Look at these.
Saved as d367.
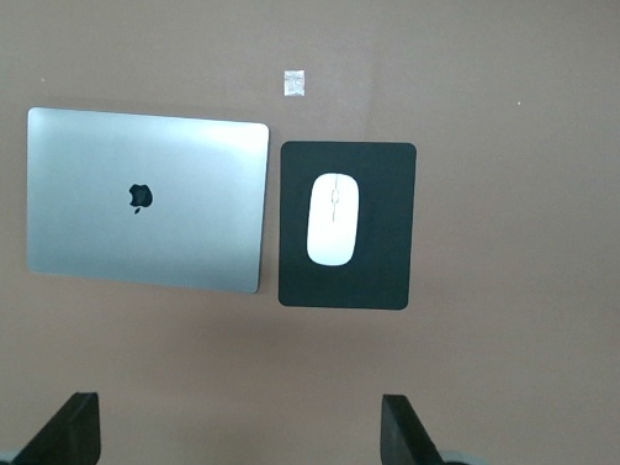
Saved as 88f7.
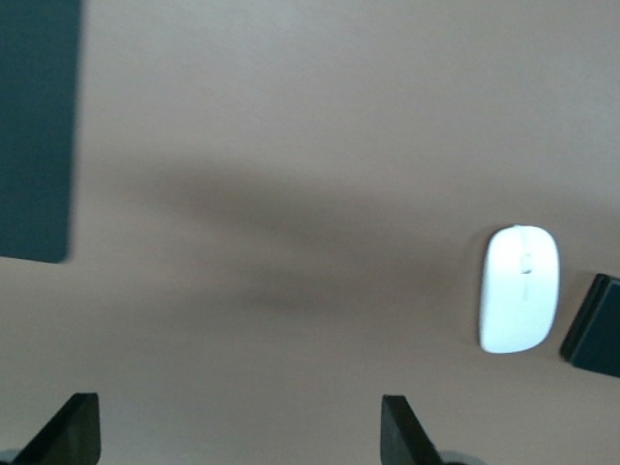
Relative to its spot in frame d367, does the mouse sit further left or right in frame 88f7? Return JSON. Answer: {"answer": "right"}
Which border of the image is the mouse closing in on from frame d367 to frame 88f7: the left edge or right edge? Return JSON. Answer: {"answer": "right edge"}
